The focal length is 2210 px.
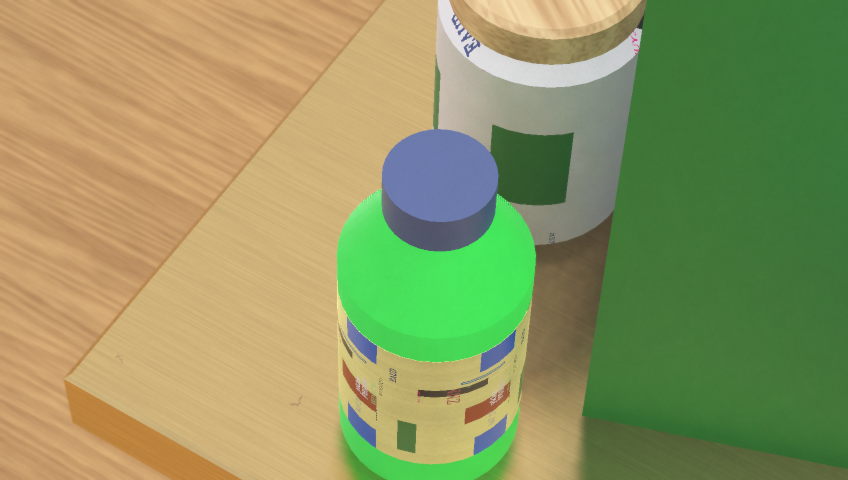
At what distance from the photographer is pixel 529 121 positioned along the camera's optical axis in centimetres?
64.4

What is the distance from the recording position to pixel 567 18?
61.9cm

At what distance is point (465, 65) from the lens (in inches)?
25.17

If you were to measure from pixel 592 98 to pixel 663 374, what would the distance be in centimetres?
8.2

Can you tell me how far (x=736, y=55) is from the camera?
1.711 feet

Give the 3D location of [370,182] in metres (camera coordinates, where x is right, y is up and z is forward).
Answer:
(-0.017, 0.019, 0.714)

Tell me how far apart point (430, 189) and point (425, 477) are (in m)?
0.112

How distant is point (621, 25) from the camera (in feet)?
2.048

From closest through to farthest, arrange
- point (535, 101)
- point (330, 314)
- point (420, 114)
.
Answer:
point (535, 101), point (330, 314), point (420, 114)

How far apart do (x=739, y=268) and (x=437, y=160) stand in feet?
0.284

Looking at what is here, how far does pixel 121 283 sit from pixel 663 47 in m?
1.305

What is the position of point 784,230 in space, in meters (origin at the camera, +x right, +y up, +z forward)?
(0.093, 0.002, 0.571)

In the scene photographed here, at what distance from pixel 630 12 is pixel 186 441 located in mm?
182

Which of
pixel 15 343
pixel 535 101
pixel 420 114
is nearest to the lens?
pixel 535 101

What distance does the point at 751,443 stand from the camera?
2.154ft

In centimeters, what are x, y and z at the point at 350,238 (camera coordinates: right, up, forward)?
(-2.0, 0.0, 59.4)

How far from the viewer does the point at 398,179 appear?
568 mm

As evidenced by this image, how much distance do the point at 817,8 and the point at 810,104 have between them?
0.110ft

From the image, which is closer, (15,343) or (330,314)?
(330,314)

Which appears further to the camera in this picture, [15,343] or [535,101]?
[15,343]

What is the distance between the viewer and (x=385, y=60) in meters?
0.744

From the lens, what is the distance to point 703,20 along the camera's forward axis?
514 mm
